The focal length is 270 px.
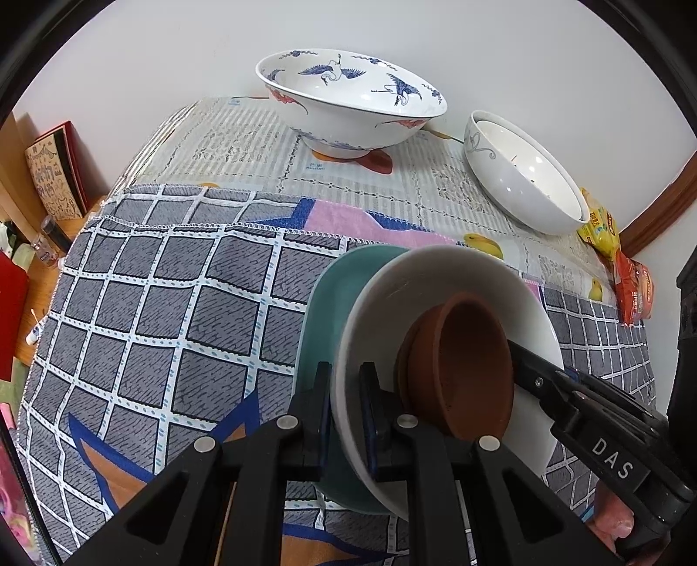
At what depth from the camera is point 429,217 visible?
0.735ft

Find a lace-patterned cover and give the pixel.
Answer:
(244, 148)

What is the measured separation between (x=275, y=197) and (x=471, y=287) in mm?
153

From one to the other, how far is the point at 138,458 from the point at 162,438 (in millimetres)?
21

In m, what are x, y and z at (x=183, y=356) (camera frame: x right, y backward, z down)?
(-0.083, -0.119, 0.027)

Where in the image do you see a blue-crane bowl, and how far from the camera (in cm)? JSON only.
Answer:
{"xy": [349, 105], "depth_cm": 14.4}

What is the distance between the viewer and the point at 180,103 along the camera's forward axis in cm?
24.9

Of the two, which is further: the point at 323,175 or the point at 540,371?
the point at 323,175

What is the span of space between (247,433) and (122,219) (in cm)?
19.1

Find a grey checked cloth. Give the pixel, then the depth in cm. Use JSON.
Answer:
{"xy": [153, 314], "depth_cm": 13.1}

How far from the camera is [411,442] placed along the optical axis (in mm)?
68

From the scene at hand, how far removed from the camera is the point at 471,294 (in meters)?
0.107

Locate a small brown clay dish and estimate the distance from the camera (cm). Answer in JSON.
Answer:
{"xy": [466, 362], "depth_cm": 11.9}

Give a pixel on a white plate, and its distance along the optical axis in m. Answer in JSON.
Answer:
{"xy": [440, 279], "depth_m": 0.118}

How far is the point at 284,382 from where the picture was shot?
0.461 ft

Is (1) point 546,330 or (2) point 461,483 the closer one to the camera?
(2) point 461,483

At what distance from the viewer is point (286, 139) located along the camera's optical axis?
232 mm

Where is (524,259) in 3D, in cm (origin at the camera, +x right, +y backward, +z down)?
(18.5, -22.6, -4.5)

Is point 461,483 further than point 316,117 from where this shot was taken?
No

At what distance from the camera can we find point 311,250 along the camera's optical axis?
0.169 metres

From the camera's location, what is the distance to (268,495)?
49 mm

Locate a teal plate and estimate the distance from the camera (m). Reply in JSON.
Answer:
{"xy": [320, 305], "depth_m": 0.131}

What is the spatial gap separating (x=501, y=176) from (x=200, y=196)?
10.74 inches
